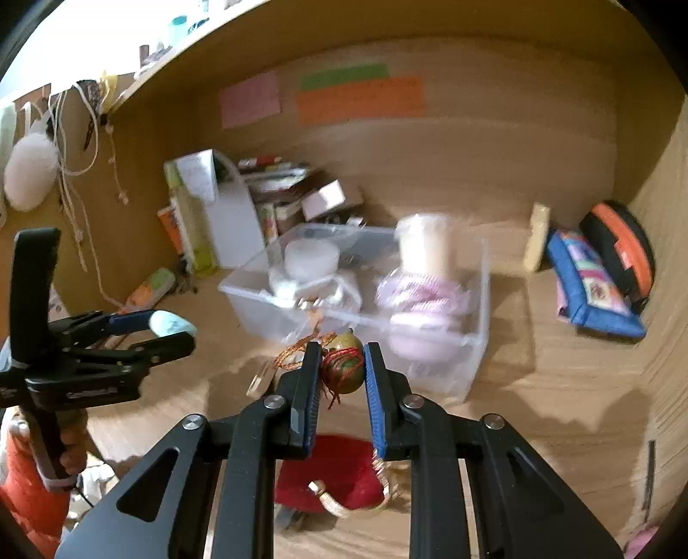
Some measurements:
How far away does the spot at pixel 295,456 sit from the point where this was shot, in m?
0.062
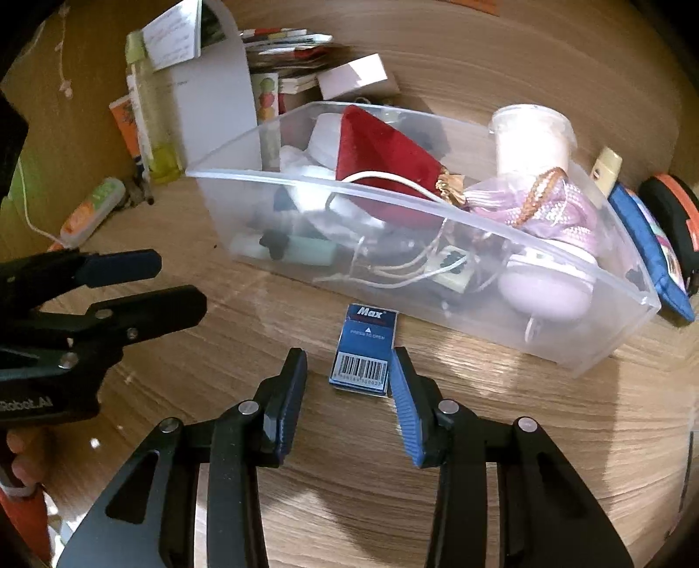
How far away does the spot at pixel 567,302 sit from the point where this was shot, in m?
0.090
